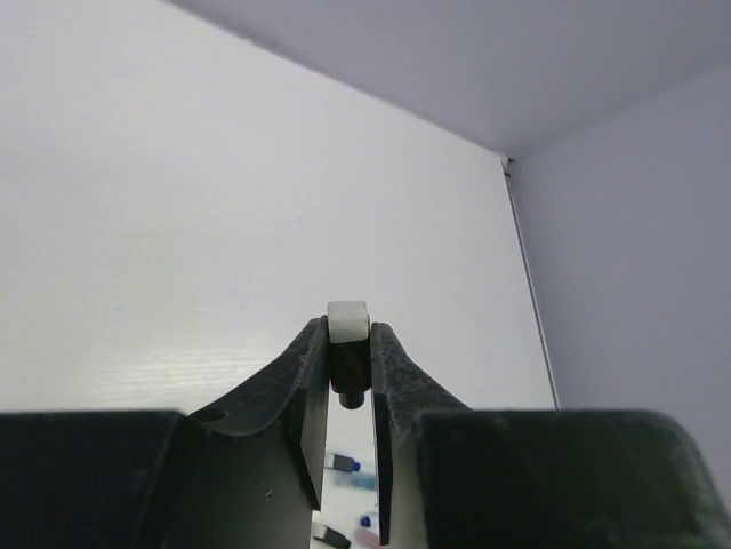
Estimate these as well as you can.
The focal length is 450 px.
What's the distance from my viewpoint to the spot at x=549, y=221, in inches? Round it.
31in

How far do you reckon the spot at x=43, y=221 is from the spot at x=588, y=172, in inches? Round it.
30in

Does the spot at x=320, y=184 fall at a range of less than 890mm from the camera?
yes

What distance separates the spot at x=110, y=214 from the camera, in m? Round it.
0.33m

